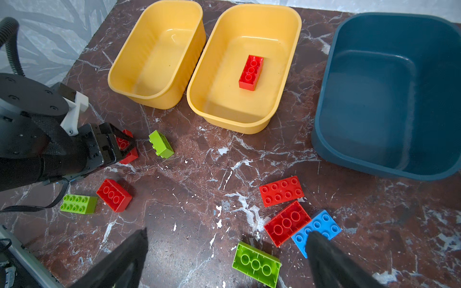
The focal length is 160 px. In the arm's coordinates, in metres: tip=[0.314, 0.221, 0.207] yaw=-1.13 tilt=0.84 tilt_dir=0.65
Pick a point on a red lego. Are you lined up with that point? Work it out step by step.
Red lego: at (287, 223)
Spot straight below the gripper: (248, 218)
Offset right in the picture ≈ 0.060 m
Offset up in the picture ≈ -0.005 m
Picture right, in the arm's axes = (cos(yaw), sin(yaw)) = (cos(-1.13), sin(-1.13)) = (0.427, -0.904)
Picture up, in the arm's axes = (-sin(yaw), cos(yaw)) = (0.904, 0.427)
Move = offset right · picture right + offset up · picture up = 0.060 · (0.427, -0.904) + (-0.005) · (0.904, 0.427) = (0.021, -0.056) m
Target = tip + move = (0.314, 0.221) + (0.021, -0.056) = (0.335, 0.165) m
Length of the move = √(0.021² + (-0.056)²) = 0.060 m
Lined up (within 0.02 m)? 0.060 ≥ 0.02, so no
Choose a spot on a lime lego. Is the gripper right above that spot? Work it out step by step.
Lime lego: at (257, 264)
Spot straight below the gripper: (248, 218)
Offset right in the picture ≈ 0.012 m
Offset up in the picture ≈ -0.057 m
Picture right, in the arm's axes = (cos(yaw), sin(yaw)) = (cos(-1.13), sin(-1.13)) = (0.427, -0.904)
Picture up, in the arm's axes = (-sin(yaw), cos(yaw)) = (0.904, 0.427)
Move = offset right · picture right + offset up · picture up = 0.012 · (0.427, -0.904) + (-0.057) · (0.904, 0.427) = (-0.046, -0.035) m
Target = tip + move = (0.314, 0.221) + (-0.046, -0.035) = (0.268, 0.186) m
Length of the move = √((-0.046)² + (-0.035)²) = 0.058 m
Lined up (within 0.02 m)? 0.058 ≥ 0.02, so no
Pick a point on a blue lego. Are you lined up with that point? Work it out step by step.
Blue lego: at (322, 225)
Spot straight below the gripper: (248, 218)
Offset right in the picture ≈ 0.107 m
Offset up in the picture ≈ -0.007 m
Picture right, in the arm's axes = (cos(yaw), sin(yaw)) = (cos(-1.13), sin(-1.13)) = (0.427, -0.904)
Picture up, in the arm's axes = (-sin(yaw), cos(yaw)) = (0.904, 0.427)
Move = offset right · picture right + offset up · picture up = 0.107 · (0.427, -0.904) + (-0.007) · (0.904, 0.427) = (0.039, -0.100) m
Target = tip + move = (0.314, 0.221) + (0.039, -0.100) = (0.353, 0.121) m
Length of the move = √(0.039² + (-0.100)²) = 0.107 m
Lined up (within 0.02 m)? 0.107 ≥ 0.02, so no
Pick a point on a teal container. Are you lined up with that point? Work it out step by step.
Teal container: at (389, 22)
Spot straight below the gripper: (248, 218)
Offset right in the picture ≈ 0.248 m
Offset up in the picture ≈ 0.281 m
Picture right, in the arm's axes = (cos(yaw), sin(yaw)) = (cos(-1.13), sin(-1.13)) = (0.427, -0.904)
Picture up, in the arm's axes = (-sin(yaw), cos(yaw)) = (0.904, 0.427)
Move = offset right · picture right + offset up · picture up = 0.248 · (0.427, -0.904) + 0.281 · (0.904, 0.427) = (0.360, -0.104) m
Target = tip + move = (0.314, 0.221) + (0.360, -0.104) = (0.674, 0.117) m
Length of the move = √(0.360² + (-0.104)²) = 0.375 m
Lined up (within 0.02 m)? 0.375 ≥ 0.02, so no
